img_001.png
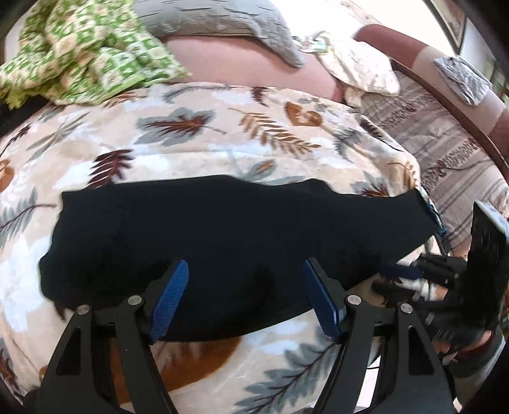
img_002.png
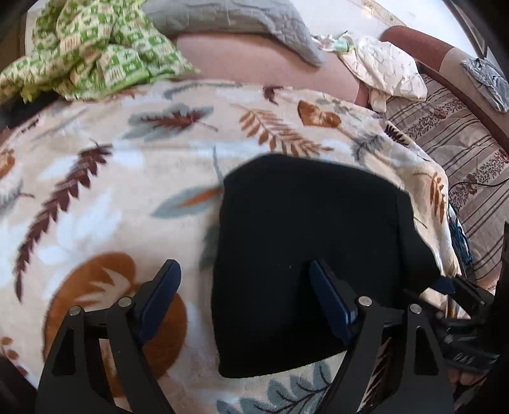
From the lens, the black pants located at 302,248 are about 0.120 m away.
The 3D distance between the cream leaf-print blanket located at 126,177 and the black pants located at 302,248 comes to 0.189 m.
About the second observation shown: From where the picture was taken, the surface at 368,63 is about 0.447 m away.
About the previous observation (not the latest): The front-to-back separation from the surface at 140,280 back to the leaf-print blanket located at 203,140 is 0.169 m.
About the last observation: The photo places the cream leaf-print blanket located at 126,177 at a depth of 0.187 m.
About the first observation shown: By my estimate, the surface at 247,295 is 0.134 m from the camera.
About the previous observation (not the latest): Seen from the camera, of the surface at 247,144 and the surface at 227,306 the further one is the surface at 247,144.
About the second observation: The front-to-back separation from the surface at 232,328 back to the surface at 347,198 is 0.047 m.
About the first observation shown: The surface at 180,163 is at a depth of 0.242 m.
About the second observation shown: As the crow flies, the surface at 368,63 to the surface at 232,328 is 0.816 m.
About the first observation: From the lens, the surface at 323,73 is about 0.567 m away.
